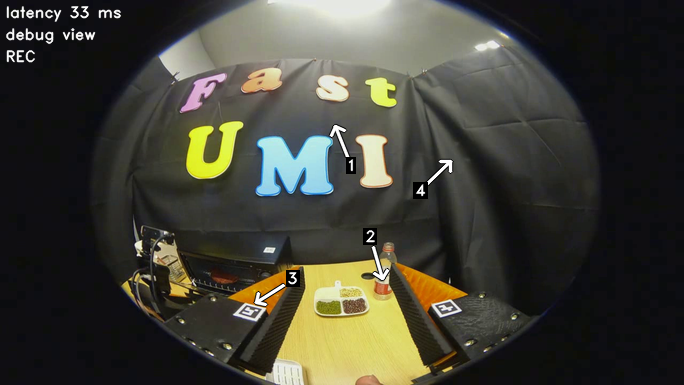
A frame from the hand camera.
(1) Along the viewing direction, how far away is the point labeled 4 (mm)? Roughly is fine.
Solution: 736 mm
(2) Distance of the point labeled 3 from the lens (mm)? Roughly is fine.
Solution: 76 mm
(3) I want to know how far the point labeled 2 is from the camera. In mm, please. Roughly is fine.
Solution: 408 mm
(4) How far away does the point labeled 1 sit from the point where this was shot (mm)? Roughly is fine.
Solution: 755 mm
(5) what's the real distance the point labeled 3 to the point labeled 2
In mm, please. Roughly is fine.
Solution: 409 mm
